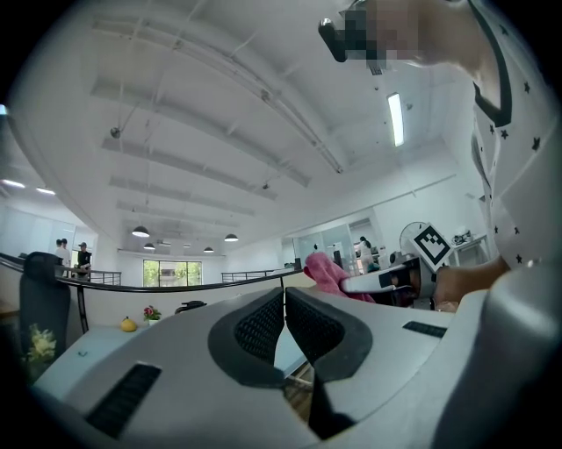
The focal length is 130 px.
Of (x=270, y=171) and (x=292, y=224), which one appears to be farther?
(x=292, y=224)

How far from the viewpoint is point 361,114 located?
1883 mm

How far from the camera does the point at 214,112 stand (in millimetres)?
1801

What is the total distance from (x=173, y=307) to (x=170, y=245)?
20.125ft

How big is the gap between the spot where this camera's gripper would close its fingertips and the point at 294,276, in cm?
174.3

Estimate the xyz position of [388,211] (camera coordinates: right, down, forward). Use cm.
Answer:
(281.4, -27.9, 292.6)

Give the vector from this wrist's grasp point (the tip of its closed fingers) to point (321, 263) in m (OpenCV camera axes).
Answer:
(0.056, 0.012, 0.089)

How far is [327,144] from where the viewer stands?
2521 mm

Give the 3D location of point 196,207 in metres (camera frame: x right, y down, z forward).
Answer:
(-3.286, -0.580, 4.595)

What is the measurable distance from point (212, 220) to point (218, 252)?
5.518 ft

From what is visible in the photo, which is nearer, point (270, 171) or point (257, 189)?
point (270, 171)

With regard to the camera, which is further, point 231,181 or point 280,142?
point 231,181

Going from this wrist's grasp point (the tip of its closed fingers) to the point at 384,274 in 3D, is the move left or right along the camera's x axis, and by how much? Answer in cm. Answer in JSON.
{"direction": "right", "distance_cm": 13.6}

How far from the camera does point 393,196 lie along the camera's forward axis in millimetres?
2742

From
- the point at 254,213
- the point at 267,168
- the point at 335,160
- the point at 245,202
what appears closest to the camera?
the point at 335,160

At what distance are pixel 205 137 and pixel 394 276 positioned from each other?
3.35 m

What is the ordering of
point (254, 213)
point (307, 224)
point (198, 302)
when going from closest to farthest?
point (198, 302)
point (307, 224)
point (254, 213)

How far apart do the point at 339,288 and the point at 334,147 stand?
10.818ft

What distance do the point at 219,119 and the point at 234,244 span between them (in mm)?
5531

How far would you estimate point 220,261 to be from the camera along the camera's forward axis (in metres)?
6.35

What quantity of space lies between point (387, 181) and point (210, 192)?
5429 millimetres

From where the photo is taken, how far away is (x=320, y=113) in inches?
77.88

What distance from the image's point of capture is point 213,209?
4.93 m

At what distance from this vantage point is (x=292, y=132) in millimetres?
2451

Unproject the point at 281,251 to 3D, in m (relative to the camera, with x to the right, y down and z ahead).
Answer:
(0.001, 1.135, 5.114)

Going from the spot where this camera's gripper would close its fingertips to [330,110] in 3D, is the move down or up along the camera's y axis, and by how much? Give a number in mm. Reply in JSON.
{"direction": "up", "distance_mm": 2091}

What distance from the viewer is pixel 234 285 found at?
3.584 ft
